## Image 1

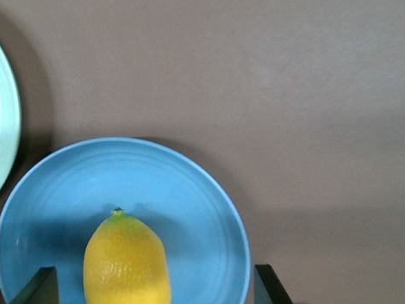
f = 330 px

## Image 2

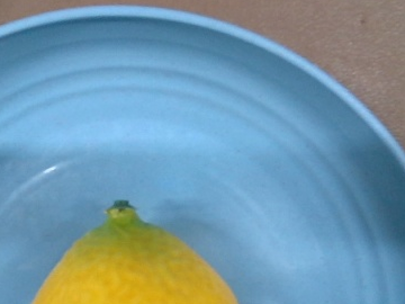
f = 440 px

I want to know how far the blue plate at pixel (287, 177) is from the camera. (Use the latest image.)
approx. 13.4 centimeters
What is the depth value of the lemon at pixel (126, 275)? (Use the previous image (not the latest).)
approx. 20.9 centimeters
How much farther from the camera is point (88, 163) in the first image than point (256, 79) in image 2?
12.3 centimeters
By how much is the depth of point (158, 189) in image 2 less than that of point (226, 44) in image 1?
11.4 centimeters
